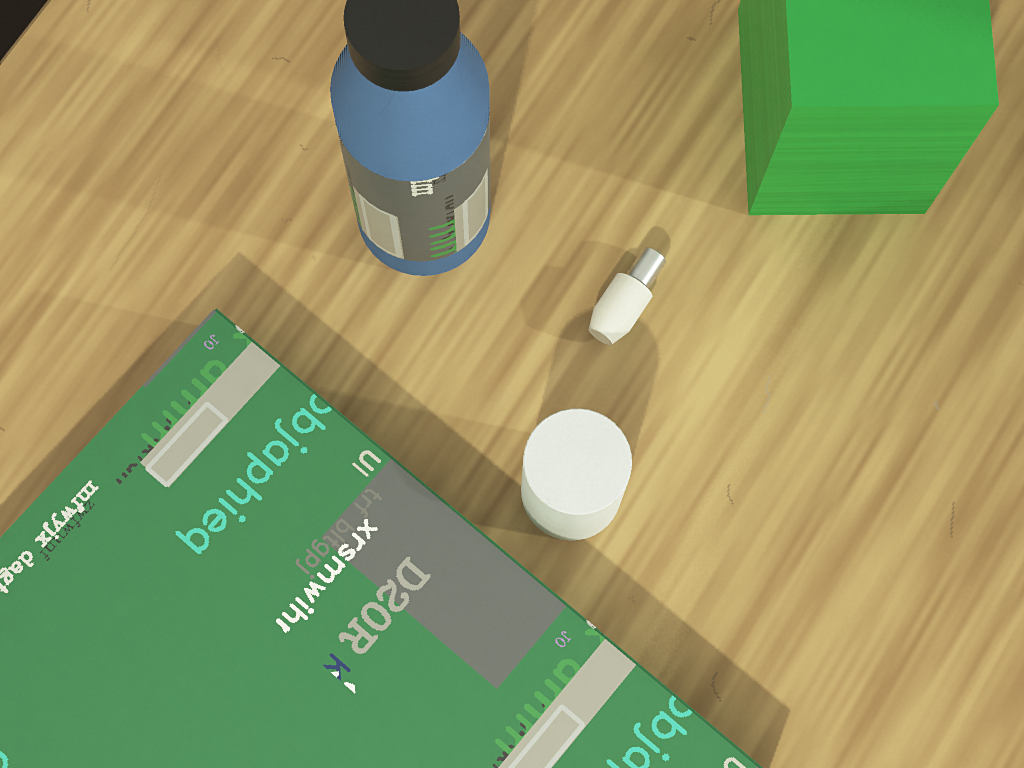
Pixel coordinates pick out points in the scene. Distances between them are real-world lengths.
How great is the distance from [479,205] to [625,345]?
0.231ft

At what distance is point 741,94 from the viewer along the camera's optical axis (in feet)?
1.955

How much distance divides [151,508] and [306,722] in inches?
3.19

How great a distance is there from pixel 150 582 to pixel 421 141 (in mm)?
160

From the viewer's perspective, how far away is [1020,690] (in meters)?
0.544

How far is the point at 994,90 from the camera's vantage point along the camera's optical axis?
1.642 ft

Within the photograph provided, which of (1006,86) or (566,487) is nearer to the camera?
(566,487)

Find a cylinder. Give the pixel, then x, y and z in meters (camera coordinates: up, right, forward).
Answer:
[575, 473], at (-0.027, 0.019, 0.515)

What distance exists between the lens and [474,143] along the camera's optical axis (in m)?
0.493

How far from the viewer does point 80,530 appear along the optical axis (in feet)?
1.728

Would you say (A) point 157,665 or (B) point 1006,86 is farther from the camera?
(B) point 1006,86

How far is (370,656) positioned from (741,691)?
0.388ft

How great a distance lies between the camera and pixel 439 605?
0.522m

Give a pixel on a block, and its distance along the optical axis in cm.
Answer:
(861, 101), 49.9 cm

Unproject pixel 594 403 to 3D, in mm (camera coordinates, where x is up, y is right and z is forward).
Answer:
(-6, 27, 567)

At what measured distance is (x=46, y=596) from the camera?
1.710 ft

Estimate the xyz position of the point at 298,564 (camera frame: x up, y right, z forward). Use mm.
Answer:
(-55, -65, 525)

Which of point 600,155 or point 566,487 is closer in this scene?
point 566,487

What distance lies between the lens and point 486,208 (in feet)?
1.834
